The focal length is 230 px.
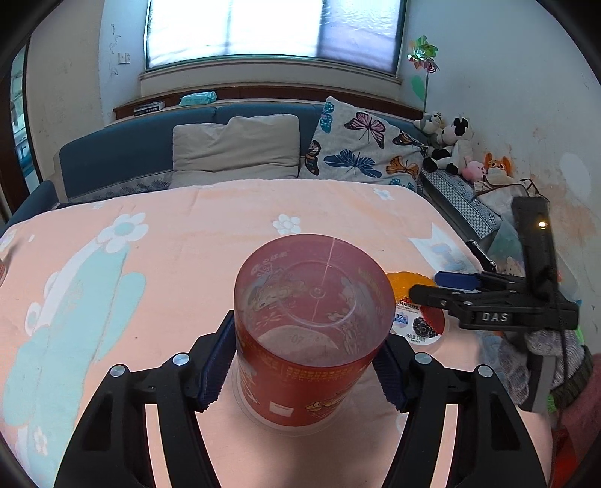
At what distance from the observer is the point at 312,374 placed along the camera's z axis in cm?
6.4

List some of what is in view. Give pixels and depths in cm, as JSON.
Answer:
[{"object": "pink blanket", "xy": [150, 233], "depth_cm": 28.5}, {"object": "red cup", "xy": [310, 327], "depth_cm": 6.7}]

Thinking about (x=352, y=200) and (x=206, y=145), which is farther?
(x=206, y=145)

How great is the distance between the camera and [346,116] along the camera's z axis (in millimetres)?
897

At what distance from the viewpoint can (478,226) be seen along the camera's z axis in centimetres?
77.1

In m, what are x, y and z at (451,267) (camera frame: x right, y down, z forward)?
(0.227, 0.018, 0.293)

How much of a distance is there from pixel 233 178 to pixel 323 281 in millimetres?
929

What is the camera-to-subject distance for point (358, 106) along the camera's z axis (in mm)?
1181

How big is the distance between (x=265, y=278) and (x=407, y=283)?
19.5 cm

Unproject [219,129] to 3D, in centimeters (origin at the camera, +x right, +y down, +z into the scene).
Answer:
(-35.0, -55.2, 86.0)

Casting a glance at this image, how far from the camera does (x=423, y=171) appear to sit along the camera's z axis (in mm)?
1089

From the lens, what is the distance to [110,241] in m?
0.27

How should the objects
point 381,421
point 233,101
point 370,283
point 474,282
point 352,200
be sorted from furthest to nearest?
point 233,101 > point 352,200 > point 474,282 > point 381,421 > point 370,283

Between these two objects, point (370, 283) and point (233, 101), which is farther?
point (233, 101)

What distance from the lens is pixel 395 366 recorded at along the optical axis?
0.238ft

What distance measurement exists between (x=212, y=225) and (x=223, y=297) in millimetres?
124

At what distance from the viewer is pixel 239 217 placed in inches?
12.77

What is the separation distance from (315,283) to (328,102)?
3.662ft
